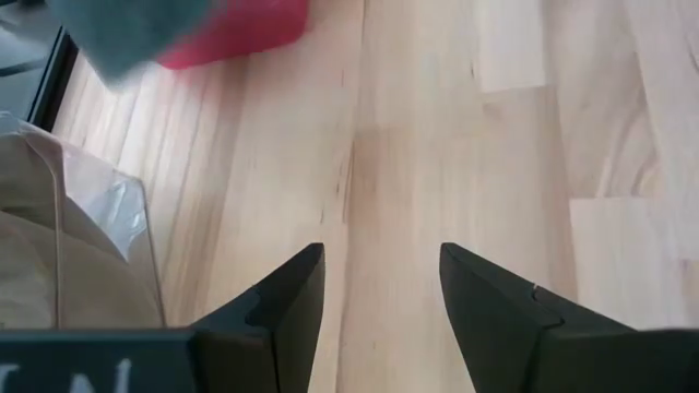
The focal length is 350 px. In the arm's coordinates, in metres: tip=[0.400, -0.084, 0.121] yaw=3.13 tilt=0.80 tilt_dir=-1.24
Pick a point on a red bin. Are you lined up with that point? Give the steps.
Red bin: at (256, 25)
Where the gripper would land, going straight down: (436, 304)
Offset right in the image: about -0.128 m
Offset up in the image: about 0.237 m
Image right, in the arm's axes = (cos(yaw), sin(yaw)) = (cos(3.13), sin(3.13)) = (-1.000, 0.012)
Image up, in the arm's axes = (-sin(yaw), cos(yaw)) = (-0.012, -1.000)
Move = offset right * image right + offset up * image up = -0.128 * (-1.000, 0.012) + 0.237 * (-0.012, -1.000) = (0.125, -0.239) m
New position = tip + move = (0.400, -0.084) + (0.125, -0.239) = (0.525, -0.323) m
Distance to move = sqrt(0.125^2 + (-0.239)^2) = 0.270 m
Lined up (within 0.02 m)? 0.270 >= 0.02, so no
